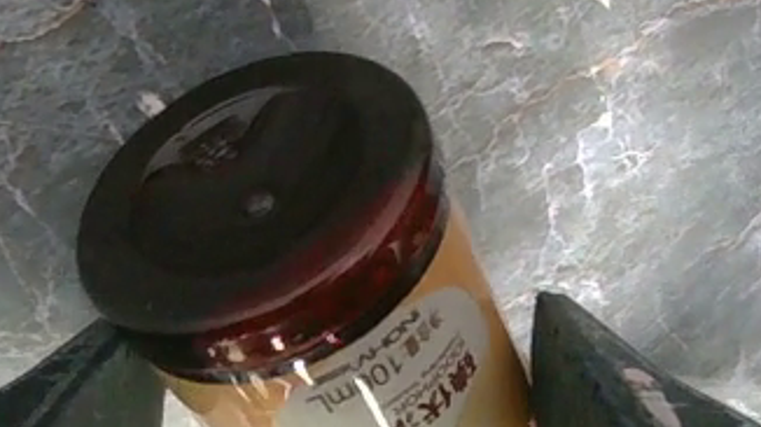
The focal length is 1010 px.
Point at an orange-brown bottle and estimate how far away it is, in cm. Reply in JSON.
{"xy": [281, 276], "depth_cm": 10.5}
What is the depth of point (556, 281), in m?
0.190
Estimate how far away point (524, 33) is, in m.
0.156
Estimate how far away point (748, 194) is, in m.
0.204
